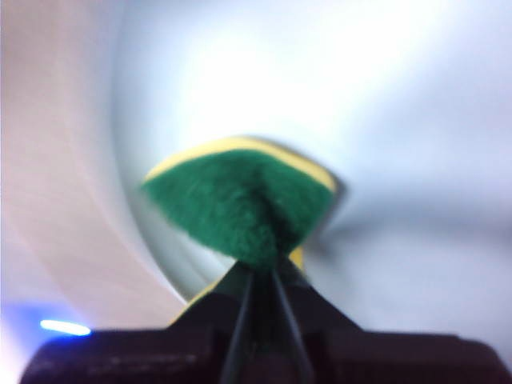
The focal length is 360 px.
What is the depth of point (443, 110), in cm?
15.6
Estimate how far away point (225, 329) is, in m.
0.080
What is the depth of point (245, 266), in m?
0.116
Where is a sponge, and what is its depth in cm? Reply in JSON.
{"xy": [246, 196], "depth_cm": 15.9}
